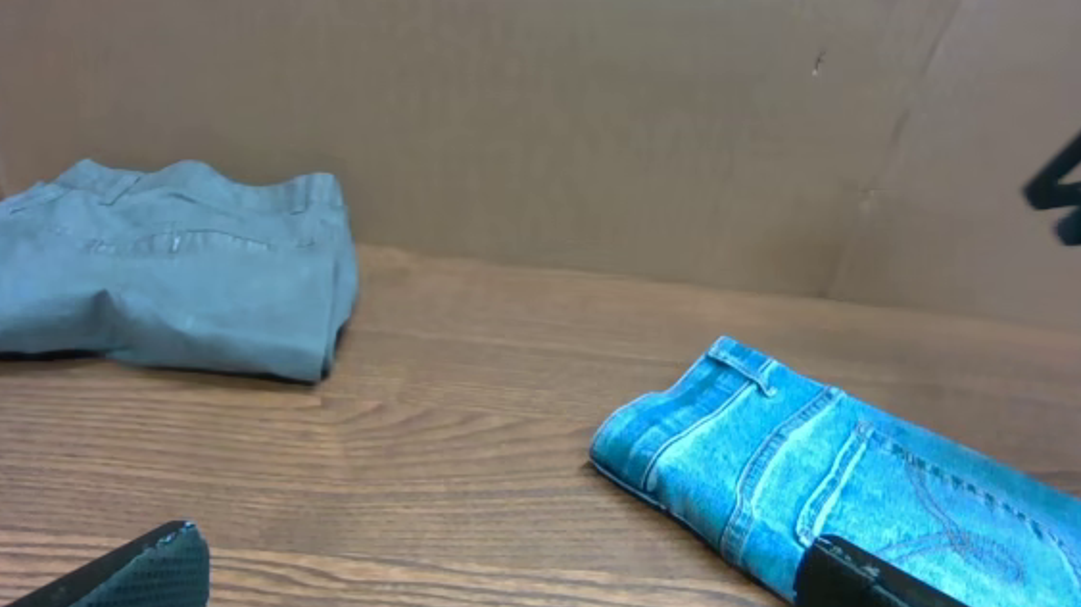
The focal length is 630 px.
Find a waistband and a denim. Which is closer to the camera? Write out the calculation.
Waistband: pixel (191, 179), depth ≈ 51.0 cm
Denim: pixel (776, 463), depth ≈ 35.2 cm
Comparison: 35.2 < 51.0
Closer to the camera: denim
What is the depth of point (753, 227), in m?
0.603
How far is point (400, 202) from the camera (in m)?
0.584
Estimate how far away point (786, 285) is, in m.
0.638
